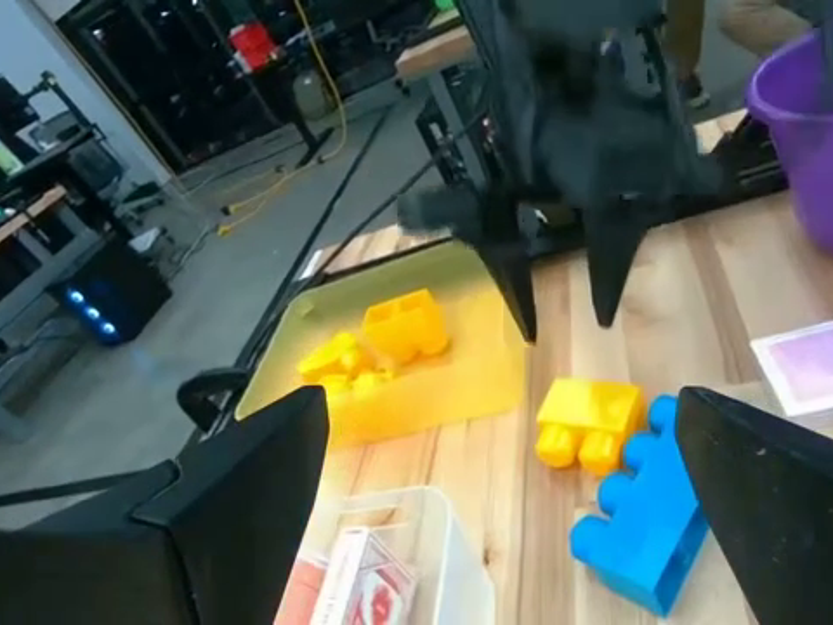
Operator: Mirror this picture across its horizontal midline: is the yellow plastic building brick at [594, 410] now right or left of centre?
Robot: right
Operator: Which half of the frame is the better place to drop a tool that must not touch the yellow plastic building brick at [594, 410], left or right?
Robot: left
